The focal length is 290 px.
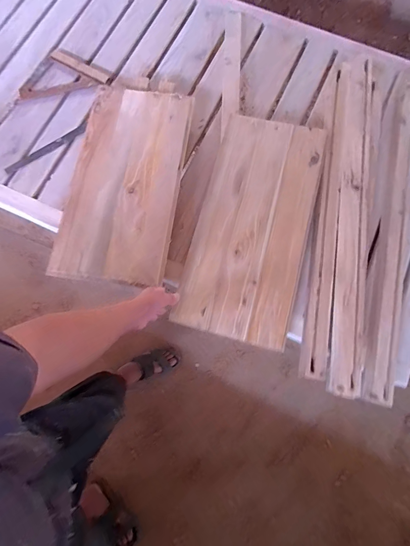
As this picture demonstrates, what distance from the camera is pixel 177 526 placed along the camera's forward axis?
1129 mm

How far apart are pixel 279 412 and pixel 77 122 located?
1.31m

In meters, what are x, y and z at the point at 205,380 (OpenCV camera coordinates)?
(0.001, 0.467, 1.242)

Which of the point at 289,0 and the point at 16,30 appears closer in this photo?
the point at 16,30

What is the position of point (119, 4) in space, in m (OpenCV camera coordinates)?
(-0.314, -0.984, 1.045)

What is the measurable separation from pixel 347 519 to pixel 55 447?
1.23m

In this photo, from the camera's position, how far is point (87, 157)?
0.83 m

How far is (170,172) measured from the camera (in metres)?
0.81

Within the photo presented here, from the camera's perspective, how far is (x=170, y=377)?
1224 mm

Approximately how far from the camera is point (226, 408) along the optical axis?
1.22 m

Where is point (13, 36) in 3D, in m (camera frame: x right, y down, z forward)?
(-0.686, -0.847, 1.021)

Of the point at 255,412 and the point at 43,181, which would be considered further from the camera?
the point at 255,412

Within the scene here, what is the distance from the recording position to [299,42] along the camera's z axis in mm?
1011

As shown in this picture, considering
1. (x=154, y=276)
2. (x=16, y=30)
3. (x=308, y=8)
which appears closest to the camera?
(x=154, y=276)

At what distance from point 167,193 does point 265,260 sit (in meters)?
0.33

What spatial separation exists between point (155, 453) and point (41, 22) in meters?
1.69

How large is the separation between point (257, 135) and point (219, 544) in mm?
1496

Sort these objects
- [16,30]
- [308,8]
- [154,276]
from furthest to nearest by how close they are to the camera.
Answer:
[308,8], [16,30], [154,276]

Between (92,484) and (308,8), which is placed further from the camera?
(308,8)

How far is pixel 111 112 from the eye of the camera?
0.86 m

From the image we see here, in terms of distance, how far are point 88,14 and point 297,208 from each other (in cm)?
106.0

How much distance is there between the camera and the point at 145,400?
47.01 inches

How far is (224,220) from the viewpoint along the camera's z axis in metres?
0.81
